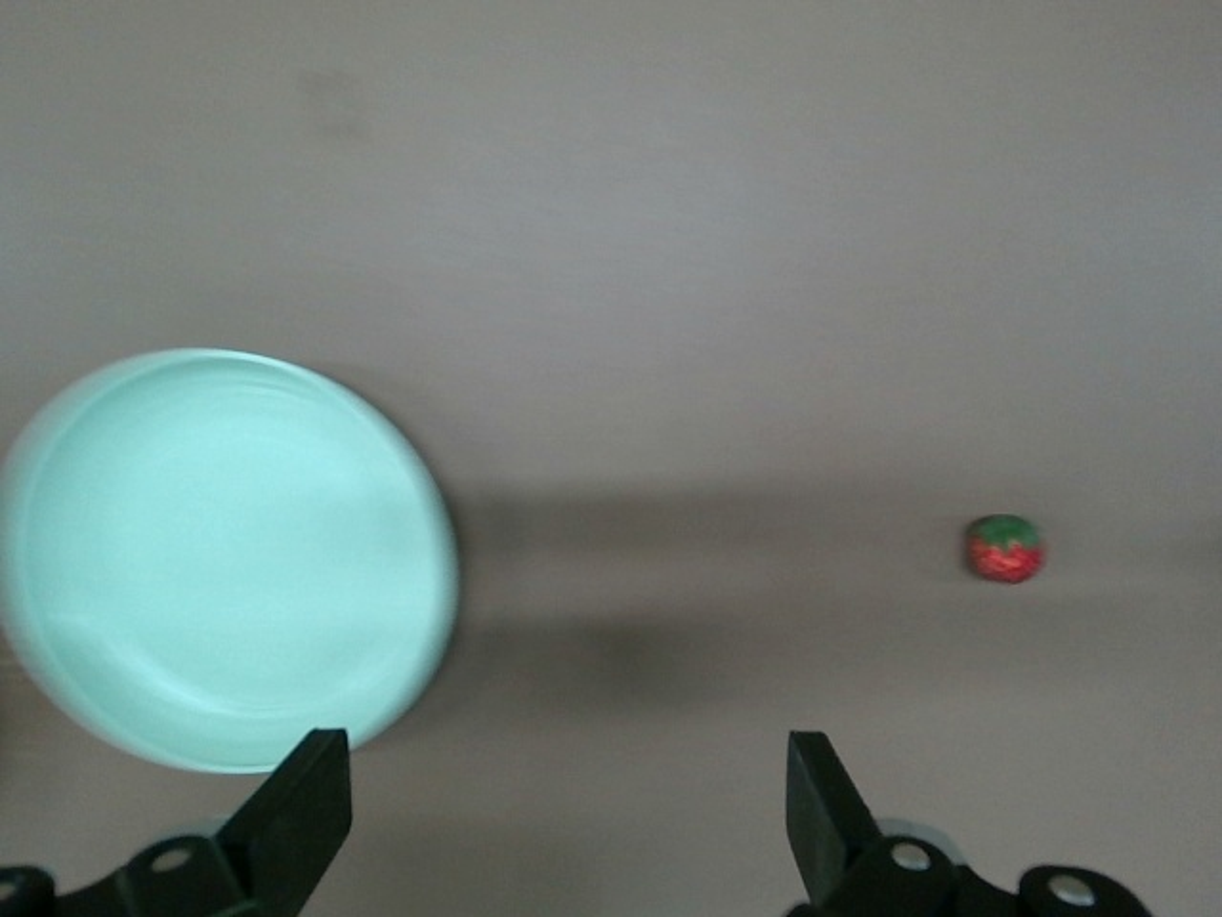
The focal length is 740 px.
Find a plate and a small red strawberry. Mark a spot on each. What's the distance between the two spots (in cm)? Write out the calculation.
Plate: pixel (231, 568), depth ~ 35.6 cm
Small red strawberry: pixel (1003, 543), depth ~ 34.9 cm
Gap in the image plane ~ 36.9 cm
Depth gap = 35.6 - 34.9 = 0.7 cm
Distance = sqrt(gap in the image plane**2 + depth gap**2) = sqrt(36.9**2 + 0.7**2) = 36.9 cm
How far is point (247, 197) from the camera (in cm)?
33.5
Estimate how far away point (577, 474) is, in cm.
35.5
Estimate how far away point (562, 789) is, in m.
0.378
